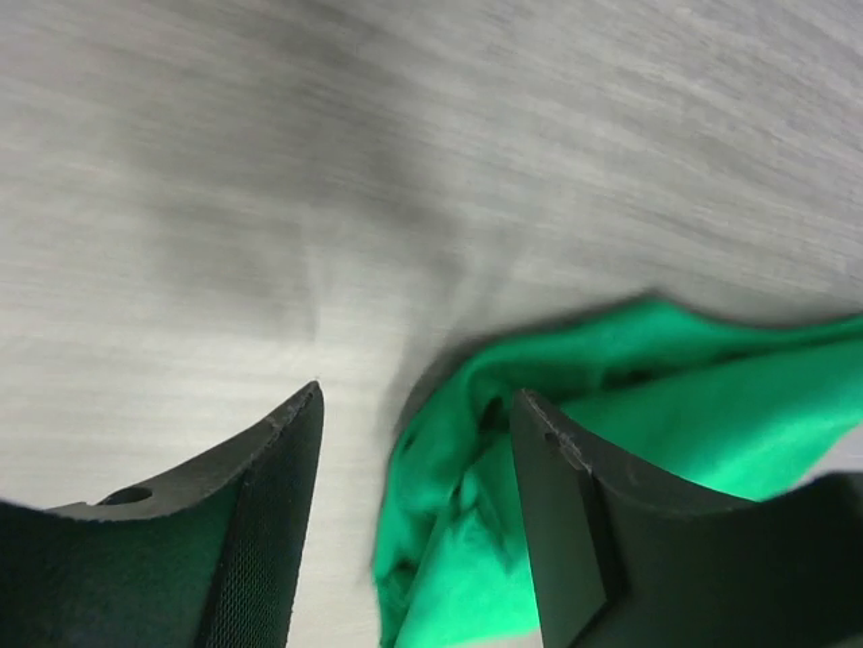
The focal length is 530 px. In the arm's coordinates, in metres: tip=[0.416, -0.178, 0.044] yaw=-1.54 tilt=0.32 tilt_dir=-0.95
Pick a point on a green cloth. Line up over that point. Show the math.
Green cloth: pixel (735, 408)
Where the gripper would land: (398, 331)
Offset right in the image ≈ 0.110 m
Offset up in the image ≈ -0.028 m
Image right, in the arm's axes = (cos(yaw), sin(yaw)) = (cos(-1.54), sin(-1.54)) = (0.031, -1.000)
Image up, in the arm's axes = (-sin(yaw), cos(yaw)) = (1.000, 0.031)
Move = offset right × image right + offset up × image up = 0.110 × (0.031, -1.000) + (-0.028) × (1.000, 0.031) = (-0.025, -0.111) m
Target = tip + move = (0.416, -0.178) + (-0.025, -0.111) = (0.391, -0.289) m
Distance to move = √((-0.025)² + (-0.111)²) = 0.114 m
Lined up to begin with (within 0.02 m)? 0.114 ≥ 0.02, so no
